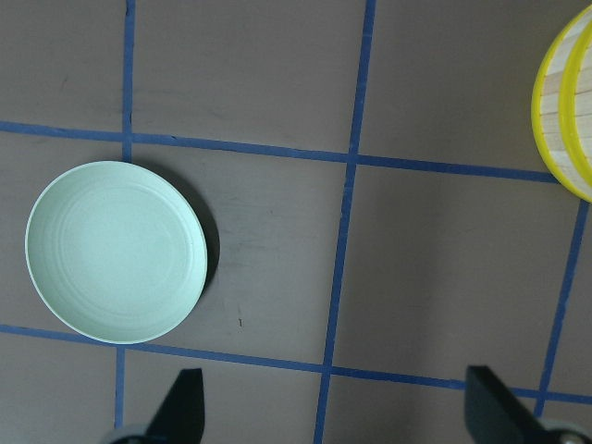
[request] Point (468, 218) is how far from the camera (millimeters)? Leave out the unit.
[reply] 447
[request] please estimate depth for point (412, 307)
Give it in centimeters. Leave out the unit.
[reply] 46.7
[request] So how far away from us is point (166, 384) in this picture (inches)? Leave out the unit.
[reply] 19.8
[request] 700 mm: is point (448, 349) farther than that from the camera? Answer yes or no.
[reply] no
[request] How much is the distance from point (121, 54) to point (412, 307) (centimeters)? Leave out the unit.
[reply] 40.9
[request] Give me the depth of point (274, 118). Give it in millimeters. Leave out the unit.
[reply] 444
